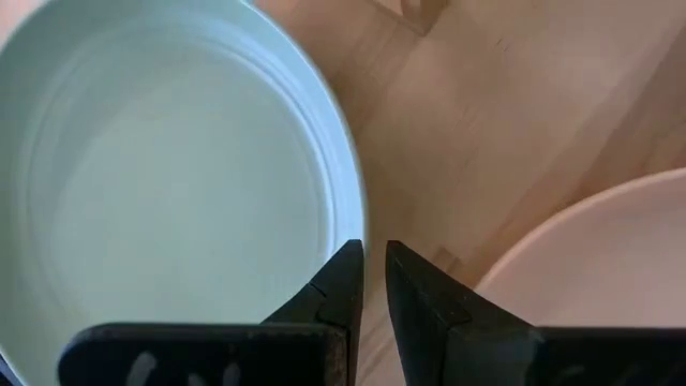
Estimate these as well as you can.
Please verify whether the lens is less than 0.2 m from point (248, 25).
yes

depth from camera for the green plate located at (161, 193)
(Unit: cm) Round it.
16 cm

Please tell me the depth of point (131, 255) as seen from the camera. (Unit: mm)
168 mm

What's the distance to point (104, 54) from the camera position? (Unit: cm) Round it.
16 cm

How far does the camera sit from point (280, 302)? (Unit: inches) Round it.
6 in

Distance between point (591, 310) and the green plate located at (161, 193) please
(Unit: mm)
184 mm

